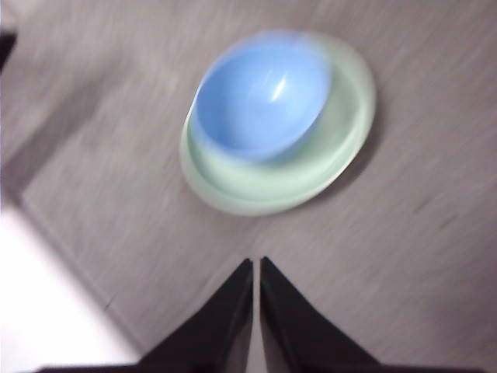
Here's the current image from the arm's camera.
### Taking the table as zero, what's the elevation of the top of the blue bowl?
Its top is 5.7 cm up.

